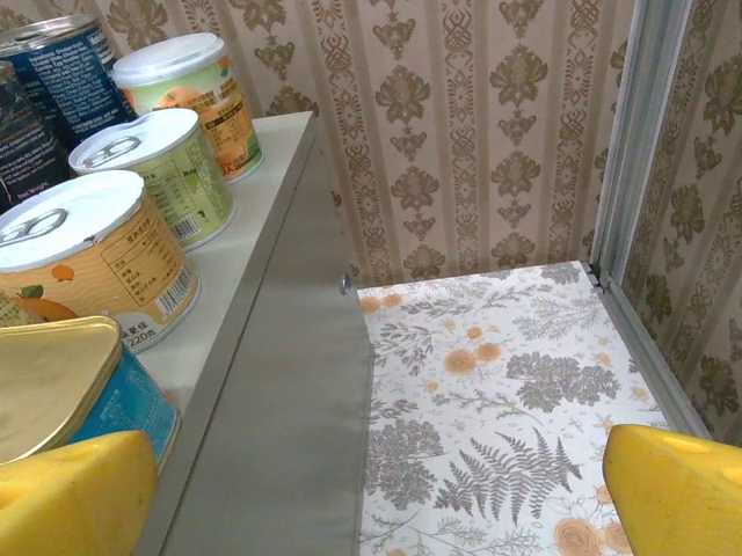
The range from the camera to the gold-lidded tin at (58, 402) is 133 millimetres.
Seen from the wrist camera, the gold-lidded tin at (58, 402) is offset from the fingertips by 95 millimetres to the left.
